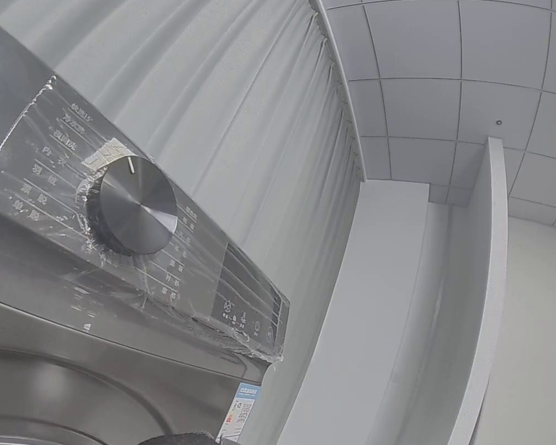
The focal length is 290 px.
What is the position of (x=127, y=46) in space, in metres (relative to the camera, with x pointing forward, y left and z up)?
(0.698, 0.382, 0.520)

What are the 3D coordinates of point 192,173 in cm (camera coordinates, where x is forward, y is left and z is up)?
(94.9, 27.8, 17.2)

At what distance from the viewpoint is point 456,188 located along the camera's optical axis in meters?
2.858

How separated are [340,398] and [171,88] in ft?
8.090

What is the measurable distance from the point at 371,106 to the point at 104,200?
2.735 m

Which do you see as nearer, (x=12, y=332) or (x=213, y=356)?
(x=12, y=332)

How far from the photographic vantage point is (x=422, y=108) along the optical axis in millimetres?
2312

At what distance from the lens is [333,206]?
241.1 centimetres

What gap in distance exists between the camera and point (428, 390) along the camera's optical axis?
213.8cm

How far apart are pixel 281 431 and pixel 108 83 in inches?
105.11

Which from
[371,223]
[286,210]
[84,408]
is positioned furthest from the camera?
[371,223]

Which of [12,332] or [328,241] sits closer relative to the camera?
[12,332]

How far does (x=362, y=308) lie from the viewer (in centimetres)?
254.5

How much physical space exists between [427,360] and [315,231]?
1560 mm

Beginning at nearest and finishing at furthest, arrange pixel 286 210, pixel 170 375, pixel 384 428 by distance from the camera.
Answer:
pixel 170 375, pixel 286 210, pixel 384 428

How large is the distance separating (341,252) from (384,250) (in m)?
0.425

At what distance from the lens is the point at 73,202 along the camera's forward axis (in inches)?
4.97

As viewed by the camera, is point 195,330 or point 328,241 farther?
point 328,241

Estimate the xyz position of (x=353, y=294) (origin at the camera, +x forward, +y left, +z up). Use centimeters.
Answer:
(263.4, -71.0, -63.7)

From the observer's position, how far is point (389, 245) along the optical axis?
9.232 feet

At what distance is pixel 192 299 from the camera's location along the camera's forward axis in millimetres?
208

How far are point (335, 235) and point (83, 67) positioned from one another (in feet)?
7.357

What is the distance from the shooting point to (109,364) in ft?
0.486
